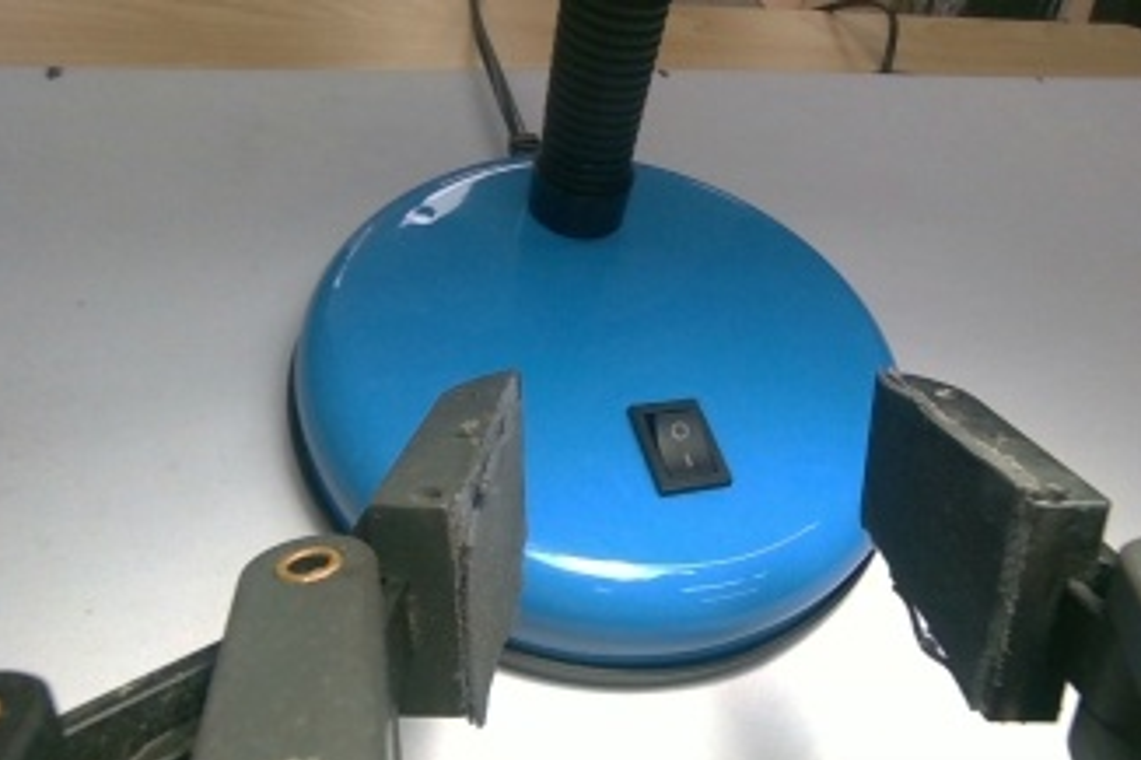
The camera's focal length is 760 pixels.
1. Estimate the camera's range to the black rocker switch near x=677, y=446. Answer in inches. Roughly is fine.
approx. 6 in
